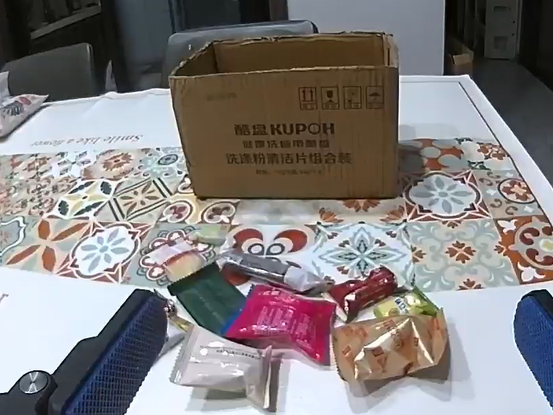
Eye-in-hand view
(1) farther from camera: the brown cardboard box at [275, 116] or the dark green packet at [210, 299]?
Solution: brown cardboard box
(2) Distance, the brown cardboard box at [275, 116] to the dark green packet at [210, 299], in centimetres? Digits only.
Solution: 18.7
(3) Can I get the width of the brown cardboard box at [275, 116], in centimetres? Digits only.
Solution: 22.8
